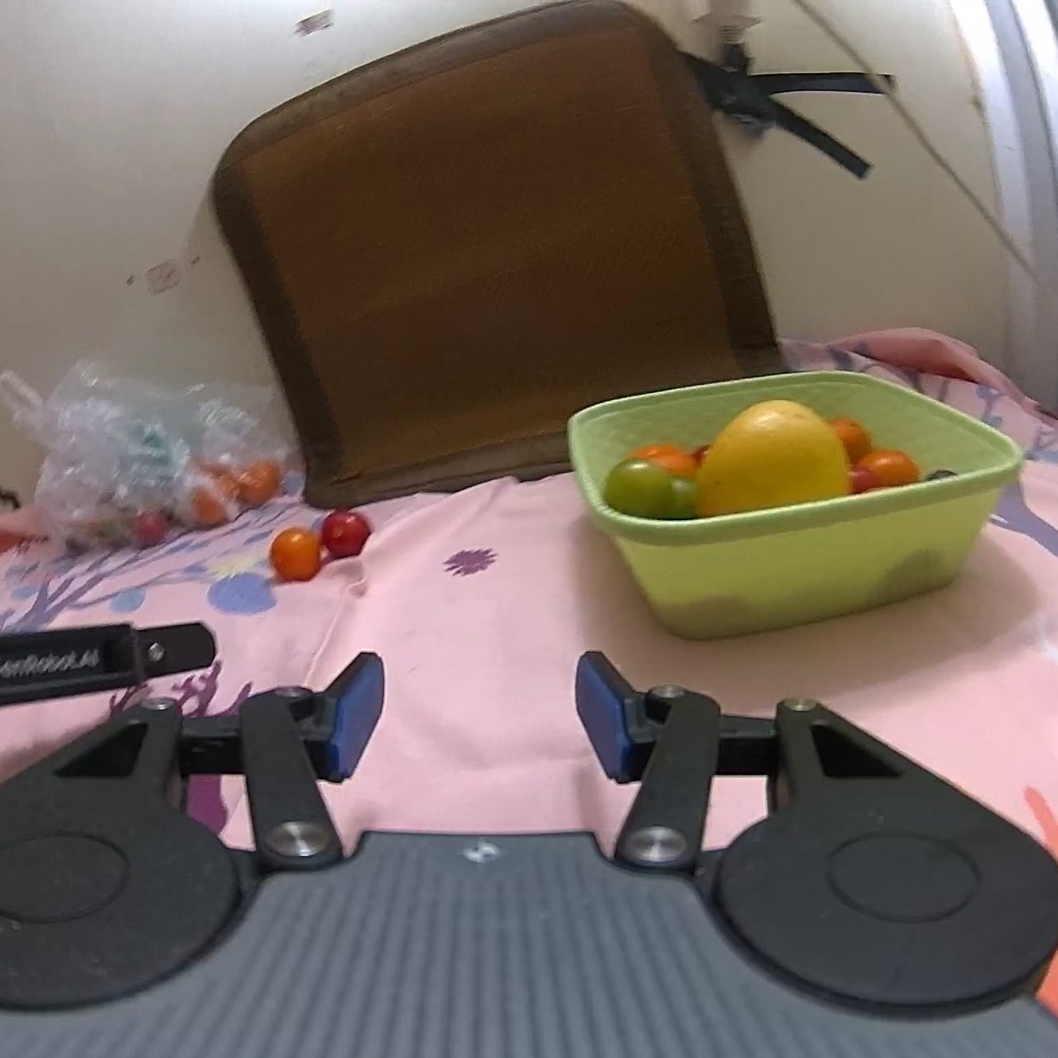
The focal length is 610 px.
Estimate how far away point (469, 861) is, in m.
0.054
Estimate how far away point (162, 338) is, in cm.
49.8
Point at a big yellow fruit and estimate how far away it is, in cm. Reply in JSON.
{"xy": [777, 453], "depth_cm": 19.2}
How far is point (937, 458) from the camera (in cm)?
21.6
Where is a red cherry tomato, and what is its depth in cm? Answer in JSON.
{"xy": [294, 553], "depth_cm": 31.8}
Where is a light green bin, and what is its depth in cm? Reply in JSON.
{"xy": [732, 574], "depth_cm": 17.9}
